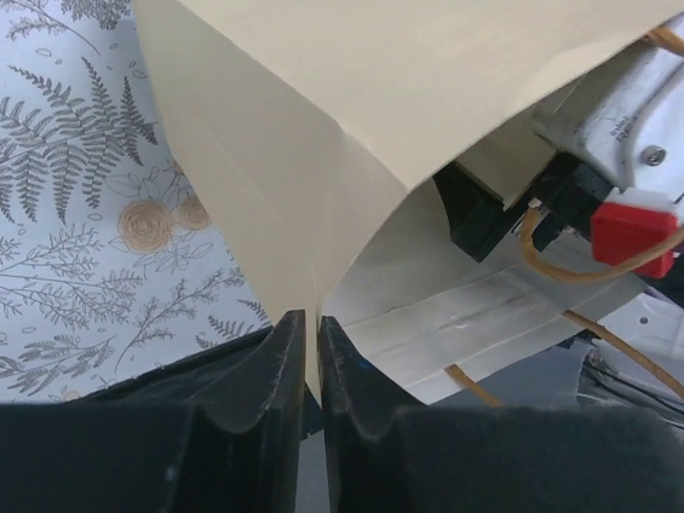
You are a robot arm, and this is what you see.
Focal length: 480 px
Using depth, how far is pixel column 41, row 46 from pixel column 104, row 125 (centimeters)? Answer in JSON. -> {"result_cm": 6}
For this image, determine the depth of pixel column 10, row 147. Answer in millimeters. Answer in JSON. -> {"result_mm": 291}
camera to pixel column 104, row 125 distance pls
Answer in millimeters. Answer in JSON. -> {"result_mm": 322}
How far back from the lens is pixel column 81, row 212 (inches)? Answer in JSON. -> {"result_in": 13}
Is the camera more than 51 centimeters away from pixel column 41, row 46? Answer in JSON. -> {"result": false}
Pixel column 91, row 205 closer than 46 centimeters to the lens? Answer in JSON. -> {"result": true}
